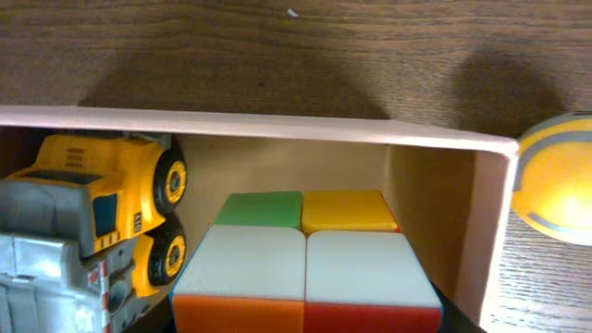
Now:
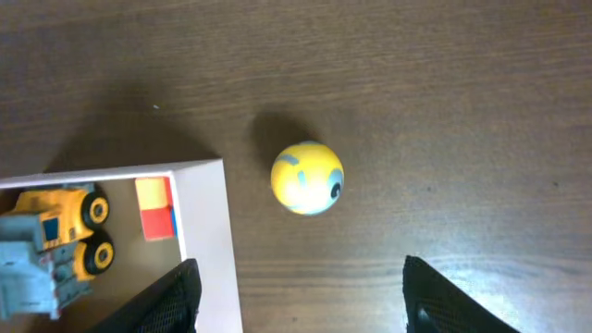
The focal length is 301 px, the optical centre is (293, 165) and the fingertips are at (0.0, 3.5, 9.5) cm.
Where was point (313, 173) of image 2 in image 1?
out of view
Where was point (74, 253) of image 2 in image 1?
[134, 254]
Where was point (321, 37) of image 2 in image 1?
out of view
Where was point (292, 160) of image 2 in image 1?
out of view
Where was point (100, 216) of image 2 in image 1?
[176, 193]
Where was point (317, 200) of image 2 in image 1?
out of view
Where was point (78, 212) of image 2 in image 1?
[149, 185]
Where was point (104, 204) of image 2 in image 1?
[182, 172]
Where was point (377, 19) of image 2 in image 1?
out of view
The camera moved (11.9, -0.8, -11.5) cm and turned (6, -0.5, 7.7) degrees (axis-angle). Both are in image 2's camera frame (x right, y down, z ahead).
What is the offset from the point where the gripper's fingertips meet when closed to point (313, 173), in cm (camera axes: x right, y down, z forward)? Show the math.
In image 1: out of view, so can't triangulate
Depth ≈ 21.8 cm
Right of the camera = (x − centre x) × depth / focal length = (313 − 293) × 21.8 / 301 = 1.4 cm
Down from the camera = (y − centre y) × depth / focal length = (173 − 165) × 21.8 / 301 = 0.6 cm
Offset = (right, down, depth) − fingertips = (1.4, 0.6, 21.8) − (0.0, 3.5, 9.5) = (1.4, -2.9, 12.3) cm
Is that point where the fingertips would close? no
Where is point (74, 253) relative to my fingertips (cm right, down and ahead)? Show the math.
In image 1: (134, 254)
Lens distortion: small
Without the rotation = (134, 254) rotated by (-6, 0.5, -7.7) degrees = (147, 310)
Parallax in x = 147 − 74 = 73 px
Pixels from centre = 147 − 293 = -146 px
Depth = (focal length × move right − pixels from centre × move ahead) / parallax = (301 × 11.9 − (-146) × (-11.5)) / 73 = (3581.9 − 1679) / 73 = 1902.9 / 73 = 26.1 cm
Right of the camera ≈ -19.2 cm
Down from the camera ≈ 7.7 cm
Offset = (right, down, depth) − fingertips = (-19.2, 7.7, 26.1) − (0.0, 3.5, 9.5) = (-19.2, 4.2, 16.6) cm
Is that point where the fingertips would close? no
